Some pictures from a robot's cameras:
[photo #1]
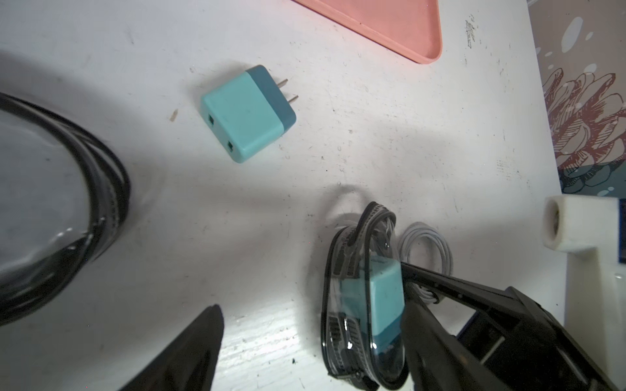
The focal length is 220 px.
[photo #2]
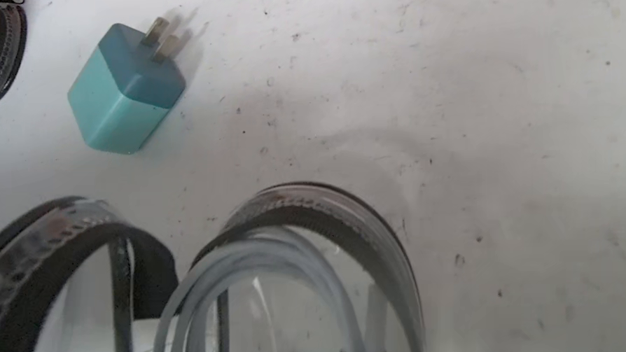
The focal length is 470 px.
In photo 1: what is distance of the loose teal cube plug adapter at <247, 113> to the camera 130 millimetres
